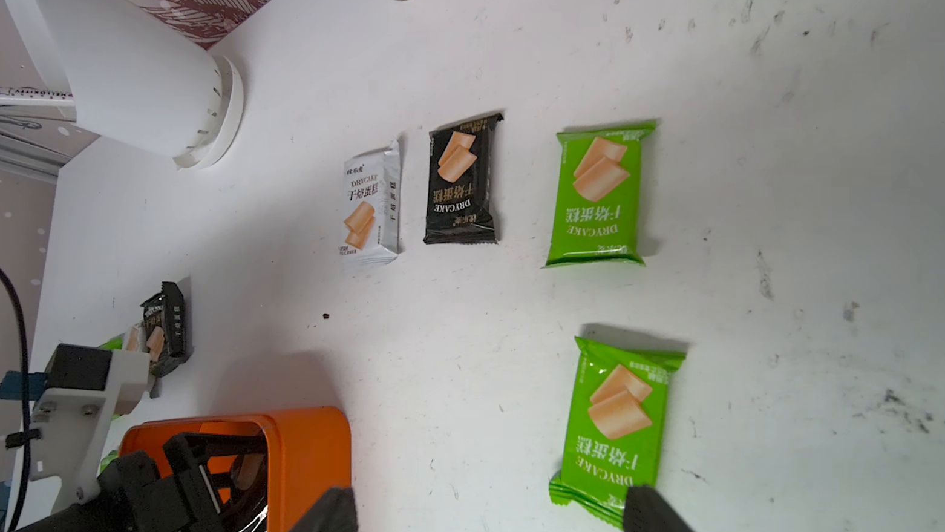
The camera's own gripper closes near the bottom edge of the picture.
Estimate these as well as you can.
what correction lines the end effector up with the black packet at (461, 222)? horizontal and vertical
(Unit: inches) 0.6 inches to the left, 0.1 inches up
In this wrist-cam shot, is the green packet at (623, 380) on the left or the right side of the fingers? right
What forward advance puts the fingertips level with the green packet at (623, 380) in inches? 3.6 inches
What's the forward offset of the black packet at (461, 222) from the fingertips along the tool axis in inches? 7.0 inches
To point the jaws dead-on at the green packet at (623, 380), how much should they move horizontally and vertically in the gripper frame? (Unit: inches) 2.6 inches to the right, 1.6 inches down
